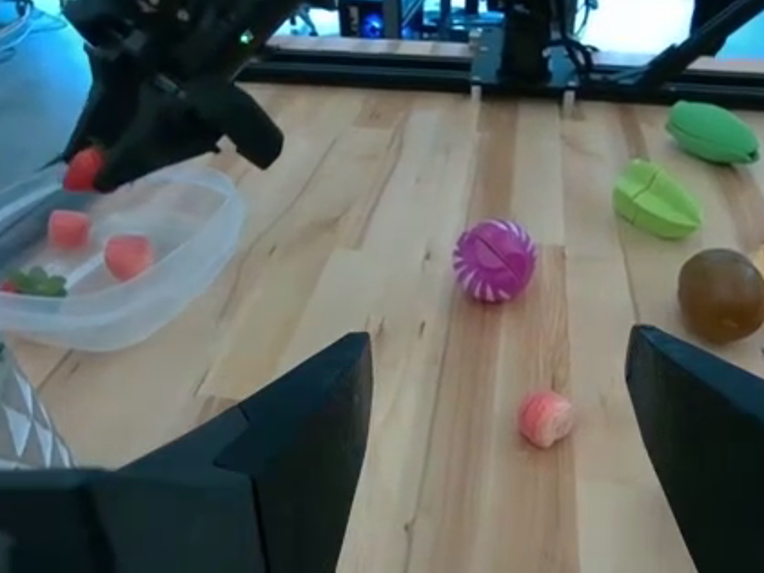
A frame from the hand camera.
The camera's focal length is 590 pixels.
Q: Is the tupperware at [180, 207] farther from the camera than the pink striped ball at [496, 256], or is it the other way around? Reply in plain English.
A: Between the tupperware at [180, 207] and the pink striped ball at [496, 256], the greater distance from the camera belongs to the tupperware.
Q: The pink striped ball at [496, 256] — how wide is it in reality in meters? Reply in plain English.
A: The estimated width of the pink striped ball at [496, 256] is 0.052 m.
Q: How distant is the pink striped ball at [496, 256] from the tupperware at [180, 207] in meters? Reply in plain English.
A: Taking depth into account, the tupperware at [180, 207] and the pink striped ball at [496, 256] are 0.277 m apart.
